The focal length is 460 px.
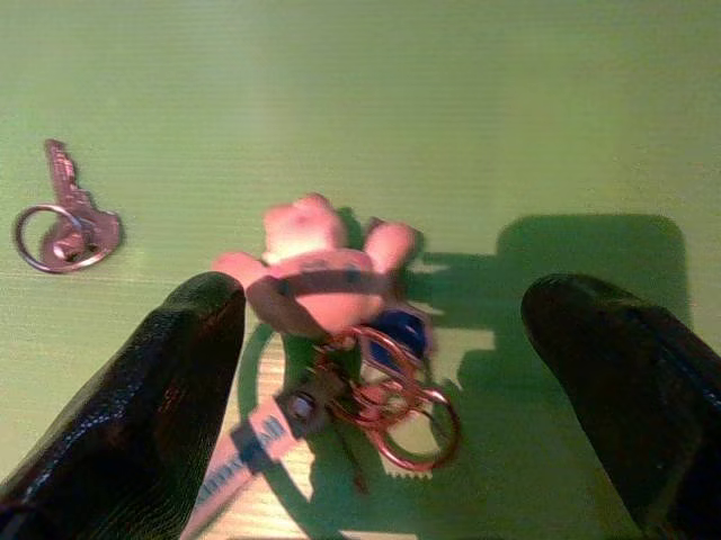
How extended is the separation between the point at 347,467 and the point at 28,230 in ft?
0.431

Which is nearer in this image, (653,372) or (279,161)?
(653,372)

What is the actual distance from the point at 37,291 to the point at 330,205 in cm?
10.0

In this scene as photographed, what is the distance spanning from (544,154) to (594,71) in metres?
0.035

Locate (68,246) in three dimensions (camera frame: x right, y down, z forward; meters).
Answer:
(-0.097, -0.007, 0.148)

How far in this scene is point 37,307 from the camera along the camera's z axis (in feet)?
0.475

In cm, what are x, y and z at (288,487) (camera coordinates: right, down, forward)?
(-2.0, 6.0, 12.4)

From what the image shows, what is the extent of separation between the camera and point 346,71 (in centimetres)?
15.8

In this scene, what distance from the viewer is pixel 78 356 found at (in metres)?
0.139

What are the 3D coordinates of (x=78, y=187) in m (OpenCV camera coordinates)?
(-0.098, -0.028, 0.155)

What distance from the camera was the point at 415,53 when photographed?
0.157 metres

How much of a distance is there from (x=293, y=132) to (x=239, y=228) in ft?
0.125

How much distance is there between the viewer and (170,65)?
0.544ft

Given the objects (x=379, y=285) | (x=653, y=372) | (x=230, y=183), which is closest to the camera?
(x=653, y=372)

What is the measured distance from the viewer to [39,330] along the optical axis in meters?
0.143

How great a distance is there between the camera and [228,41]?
166 mm

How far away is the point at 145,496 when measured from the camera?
6.1cm

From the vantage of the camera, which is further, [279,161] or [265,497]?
[279,161]

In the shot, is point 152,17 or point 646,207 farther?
point 152,17

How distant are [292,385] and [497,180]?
8.7cm

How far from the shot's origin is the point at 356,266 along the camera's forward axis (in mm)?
119

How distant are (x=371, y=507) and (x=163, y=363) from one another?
0.081 meters

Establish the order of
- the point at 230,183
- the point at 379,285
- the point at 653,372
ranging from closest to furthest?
1. the point at 653,372
2. the point at 379,285
3. the point at 230,183
